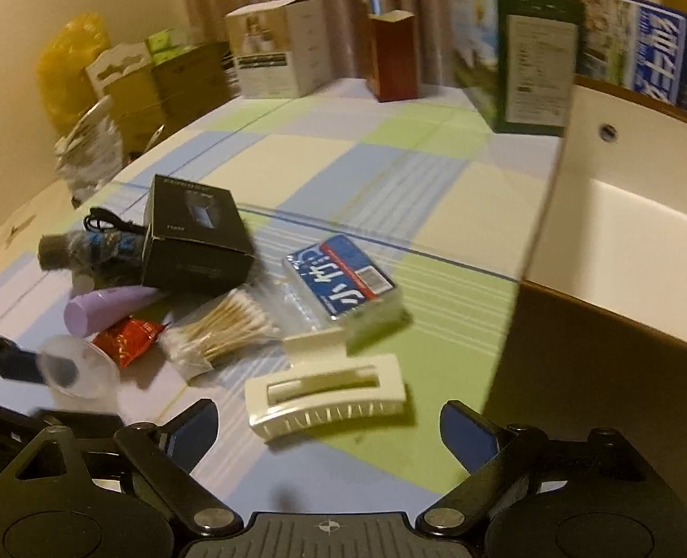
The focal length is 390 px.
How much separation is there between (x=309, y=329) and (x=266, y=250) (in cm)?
10.7

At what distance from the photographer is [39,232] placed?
109.5 cm

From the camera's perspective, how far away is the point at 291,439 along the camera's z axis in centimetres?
20.8

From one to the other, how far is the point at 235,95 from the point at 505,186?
1.42m

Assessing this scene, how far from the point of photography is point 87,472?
5.8 cm

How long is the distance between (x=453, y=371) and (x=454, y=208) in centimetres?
17.9

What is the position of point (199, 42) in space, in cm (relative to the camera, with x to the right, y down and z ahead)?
(-56.6, -97.2, 130.9)

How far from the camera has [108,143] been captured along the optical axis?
1.07 meters

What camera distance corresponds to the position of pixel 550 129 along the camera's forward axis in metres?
0.46

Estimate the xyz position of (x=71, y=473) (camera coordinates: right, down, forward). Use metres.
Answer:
(-0.053, 0.037, 0.056)

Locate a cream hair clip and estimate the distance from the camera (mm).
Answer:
(330, 394), 198 mm

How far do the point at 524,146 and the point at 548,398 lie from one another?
1.308 ft

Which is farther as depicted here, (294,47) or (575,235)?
(294,47)

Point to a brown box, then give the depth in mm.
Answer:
(645,263), 273 mm

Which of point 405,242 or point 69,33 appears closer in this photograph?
point 405,242

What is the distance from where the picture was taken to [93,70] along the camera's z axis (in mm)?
1146

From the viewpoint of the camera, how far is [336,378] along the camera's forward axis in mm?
210

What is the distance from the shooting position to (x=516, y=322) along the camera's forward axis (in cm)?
13.0

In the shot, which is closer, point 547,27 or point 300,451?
point 300,451
